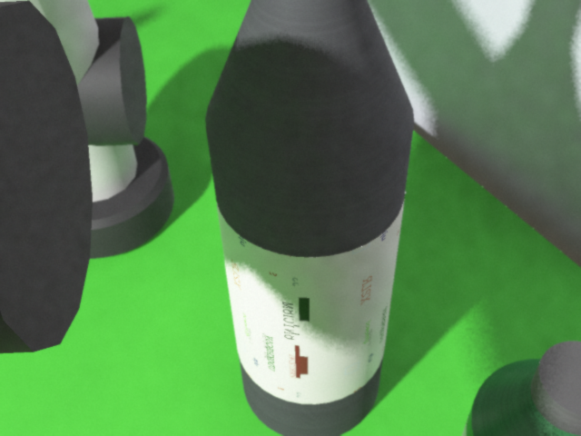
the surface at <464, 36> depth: 0.473 m.
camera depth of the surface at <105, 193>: 0.441 m.
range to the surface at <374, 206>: 0.250 m.
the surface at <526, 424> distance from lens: 0.257 m.
